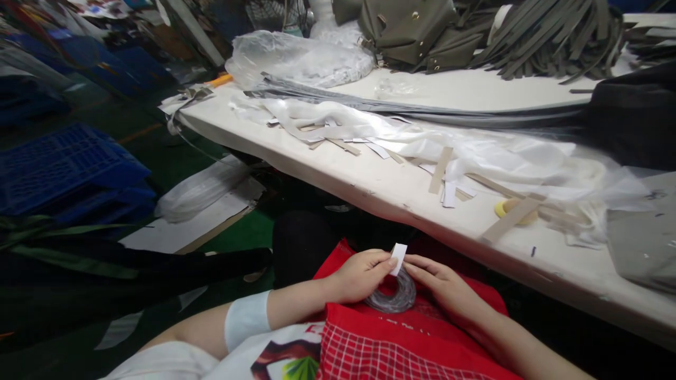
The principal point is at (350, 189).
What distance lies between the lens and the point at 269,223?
1092 mm

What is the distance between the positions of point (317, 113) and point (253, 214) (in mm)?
1024

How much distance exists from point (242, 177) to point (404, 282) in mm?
1431

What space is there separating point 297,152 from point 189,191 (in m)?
1.183

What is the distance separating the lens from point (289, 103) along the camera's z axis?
531mm

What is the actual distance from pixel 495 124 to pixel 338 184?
460 mm

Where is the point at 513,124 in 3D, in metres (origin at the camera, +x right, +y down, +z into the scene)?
(0.420, -0.223, 0.426)

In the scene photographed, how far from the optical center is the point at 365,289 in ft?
0.740

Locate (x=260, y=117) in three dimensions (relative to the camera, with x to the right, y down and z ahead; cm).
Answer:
(-30.4, -32.5, 56.0)

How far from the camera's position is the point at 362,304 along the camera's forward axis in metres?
0.252

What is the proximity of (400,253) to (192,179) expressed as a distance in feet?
4.872

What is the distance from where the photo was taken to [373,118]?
17.89 inches

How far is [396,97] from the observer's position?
0.559 meters

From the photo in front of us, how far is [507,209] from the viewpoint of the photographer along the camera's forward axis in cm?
30.2

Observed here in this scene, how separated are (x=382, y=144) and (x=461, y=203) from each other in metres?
0.262

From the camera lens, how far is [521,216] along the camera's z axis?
0.291 metres

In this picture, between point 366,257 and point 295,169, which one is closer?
point 366,257

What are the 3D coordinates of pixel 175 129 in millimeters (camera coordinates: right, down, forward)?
(-739, -337, 700)

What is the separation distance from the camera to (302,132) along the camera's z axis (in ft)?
1.527
